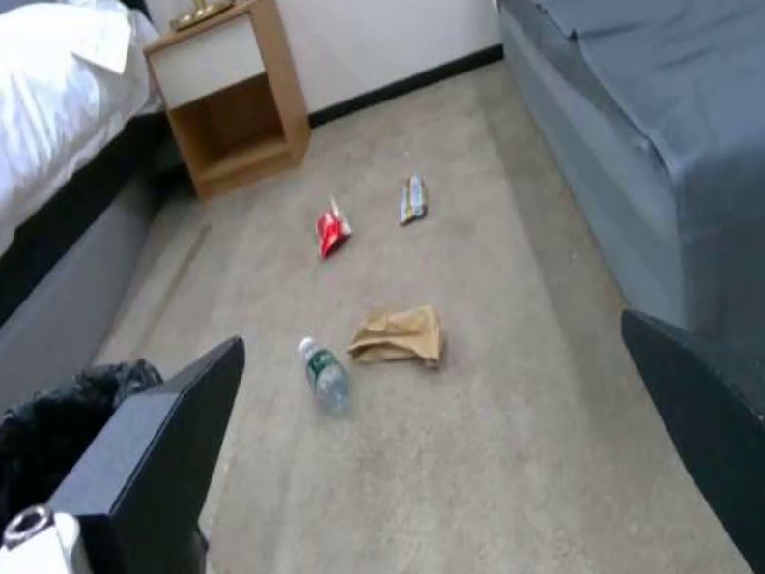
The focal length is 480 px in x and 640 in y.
Is the nightstand @ <224, 72> more than 90 centimeters in width?
no
